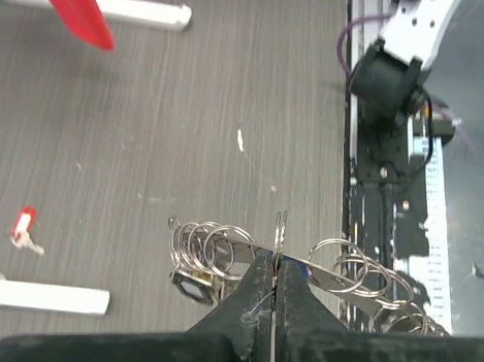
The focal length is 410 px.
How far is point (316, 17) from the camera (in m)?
0.653
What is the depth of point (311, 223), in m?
0.550
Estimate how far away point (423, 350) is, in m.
0.035
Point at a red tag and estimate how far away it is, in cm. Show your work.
Location: (26, 217)
Opposite edges: (19, 235), (30, 207)
Apparent span = √((30 − 19)² + (235 − 207)²) = 30 px
True span ≈ 4.3 cm
Depth = focal length × true span / apparent span = 410 × 4.3 / 30 = 58.8 cm
